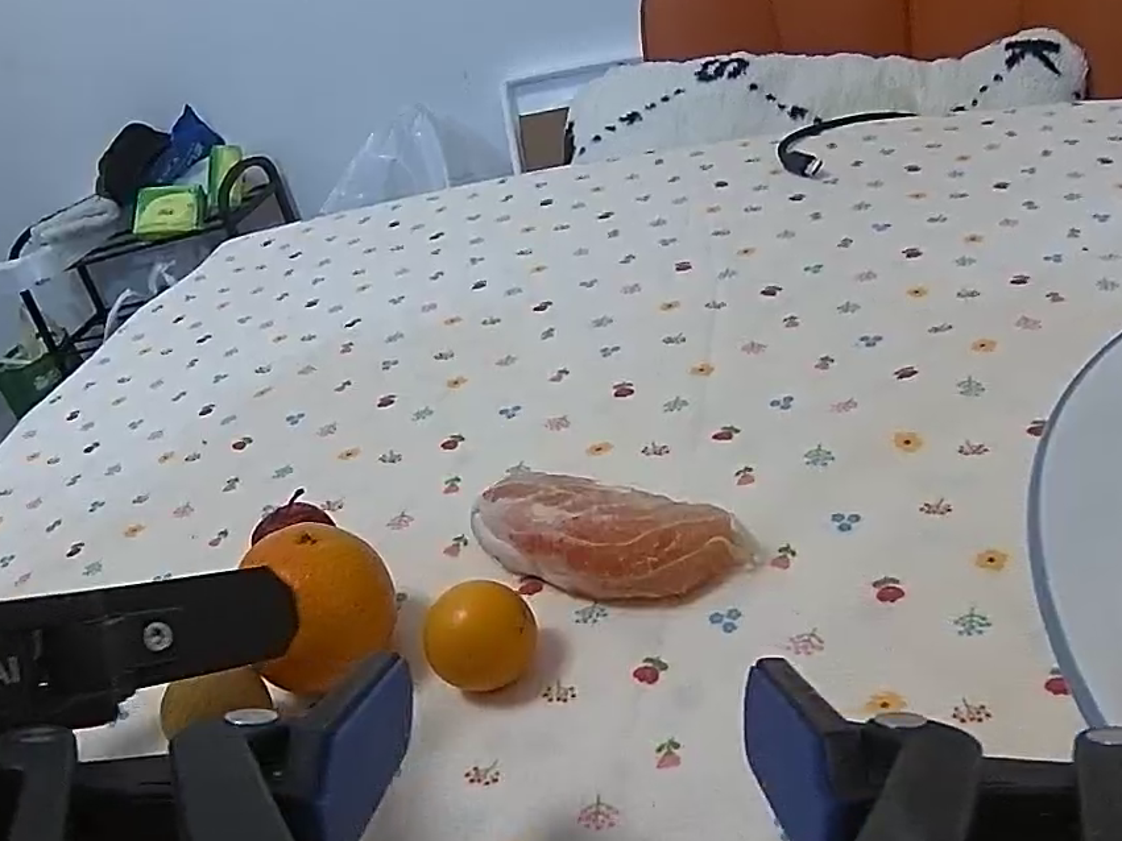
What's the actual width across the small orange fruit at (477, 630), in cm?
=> 2.5 centimetres.
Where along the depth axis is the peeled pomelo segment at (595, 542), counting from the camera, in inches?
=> 8.8 inches.
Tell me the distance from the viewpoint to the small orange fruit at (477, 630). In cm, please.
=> 20.8 centimetres.
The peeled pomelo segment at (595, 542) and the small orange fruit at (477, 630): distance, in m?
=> 0.035 metres.
